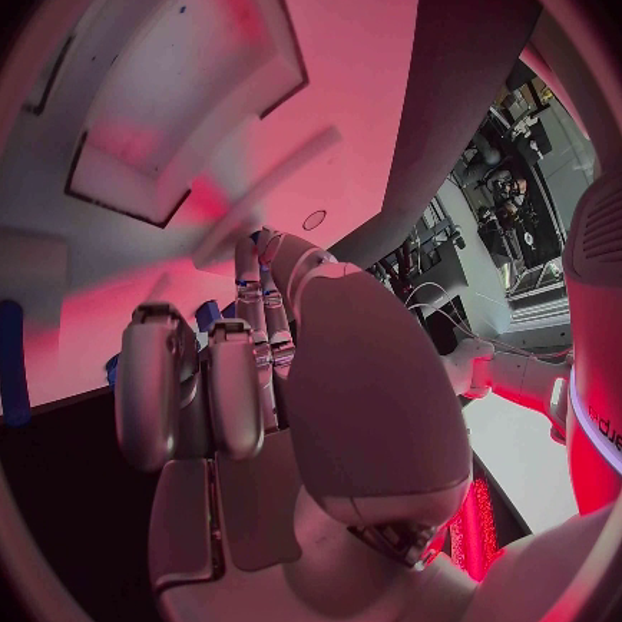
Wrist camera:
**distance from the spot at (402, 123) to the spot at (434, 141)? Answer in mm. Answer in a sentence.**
The real-world distance between the spot at (402, 123) and the spot at (434, 141) is approximately 80 mm.

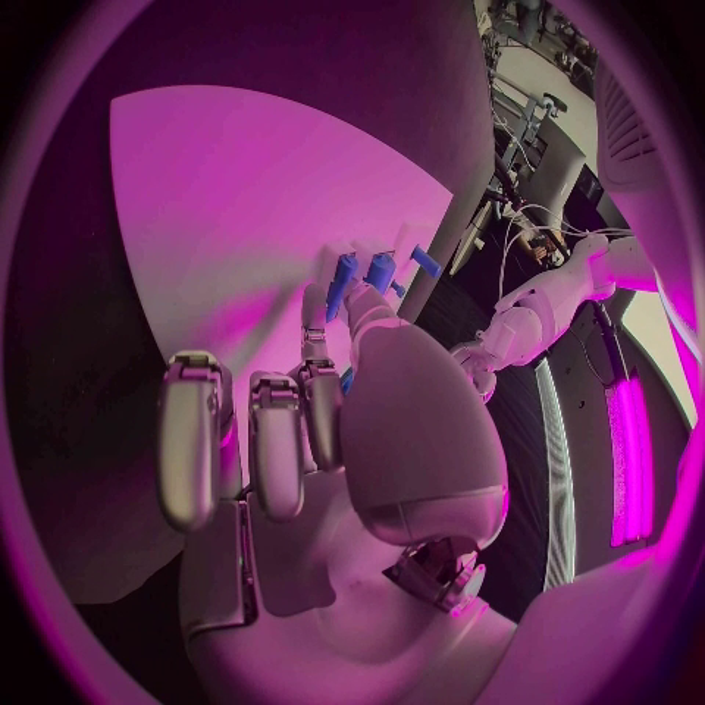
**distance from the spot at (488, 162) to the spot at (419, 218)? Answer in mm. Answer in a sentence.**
The real-world distance between the spot at (488, 162) and the spot at (419, 218) is approximately 380 mm.

